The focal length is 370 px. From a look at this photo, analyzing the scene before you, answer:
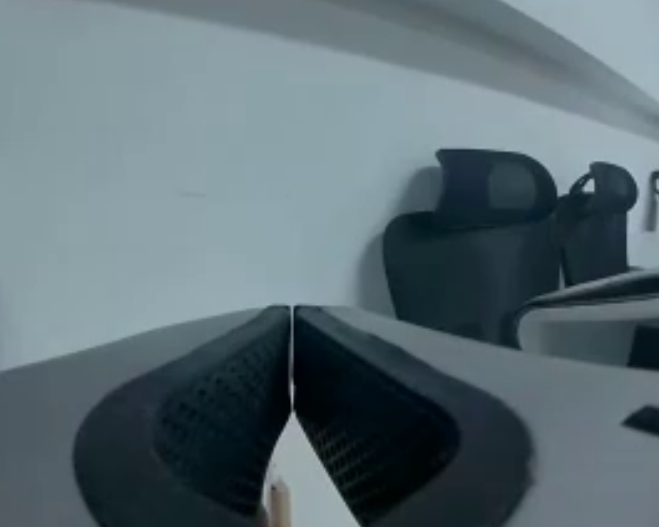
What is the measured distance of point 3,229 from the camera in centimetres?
42.8

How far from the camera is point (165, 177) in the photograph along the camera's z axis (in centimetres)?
53.1

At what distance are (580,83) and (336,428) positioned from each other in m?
1.669

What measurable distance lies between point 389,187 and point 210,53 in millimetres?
450

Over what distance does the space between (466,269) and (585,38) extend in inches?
32.76

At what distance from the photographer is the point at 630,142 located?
171.3 centimetres

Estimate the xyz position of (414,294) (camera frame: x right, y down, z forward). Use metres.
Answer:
(0.163, 0.063, 0.763)

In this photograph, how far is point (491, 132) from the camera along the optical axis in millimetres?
940

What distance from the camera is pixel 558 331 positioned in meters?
0.162

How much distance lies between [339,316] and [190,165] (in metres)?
0.513

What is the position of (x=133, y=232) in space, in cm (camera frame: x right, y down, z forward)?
(-29.3, -3.3, 53.0)

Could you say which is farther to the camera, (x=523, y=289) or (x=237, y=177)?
(x=523, y=289)

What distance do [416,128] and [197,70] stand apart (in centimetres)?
49.1

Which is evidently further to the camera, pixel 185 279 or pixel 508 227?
pixel 508 227

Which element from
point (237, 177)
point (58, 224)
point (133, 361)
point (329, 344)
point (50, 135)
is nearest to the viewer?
point (133, 361)

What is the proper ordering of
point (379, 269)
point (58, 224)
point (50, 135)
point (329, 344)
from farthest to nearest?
point (379, 269) > point (58, 224) > point (50, 135) > point (329, 344)

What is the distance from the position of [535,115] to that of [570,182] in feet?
1.193

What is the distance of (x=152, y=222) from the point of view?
0.542m

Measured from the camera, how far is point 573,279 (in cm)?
106.0

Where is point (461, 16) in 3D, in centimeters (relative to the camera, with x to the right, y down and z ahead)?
(33.8, -56.4, 74.5)

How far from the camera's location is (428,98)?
0.785 meters

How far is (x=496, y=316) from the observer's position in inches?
33.28

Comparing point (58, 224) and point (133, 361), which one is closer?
point (133, 361)
